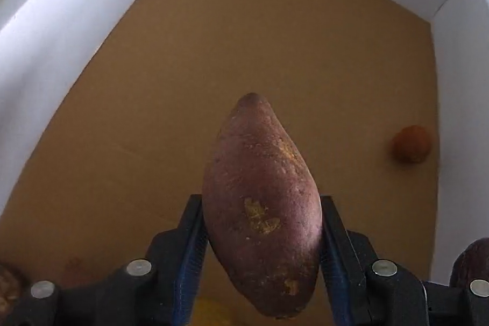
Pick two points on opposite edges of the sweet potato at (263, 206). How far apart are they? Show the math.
Real span: about 3.5 cm
Edge pixels: (205, 219), (319, 194)
Apparent span = sqrt((319 - 205)^2 + (219 - 194)^2) = 117 px
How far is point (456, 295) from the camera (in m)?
0.07
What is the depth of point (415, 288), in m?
0.07
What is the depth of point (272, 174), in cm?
9.5
